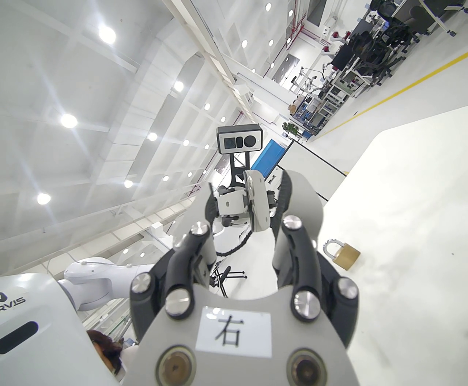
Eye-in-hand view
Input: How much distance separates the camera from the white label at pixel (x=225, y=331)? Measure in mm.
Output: It's about 50 mm away.
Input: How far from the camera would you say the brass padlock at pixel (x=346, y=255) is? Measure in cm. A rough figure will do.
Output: I'd estimate 32 cm.
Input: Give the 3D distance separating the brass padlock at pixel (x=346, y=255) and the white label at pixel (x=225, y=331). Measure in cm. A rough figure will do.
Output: Looks like 36 cm.
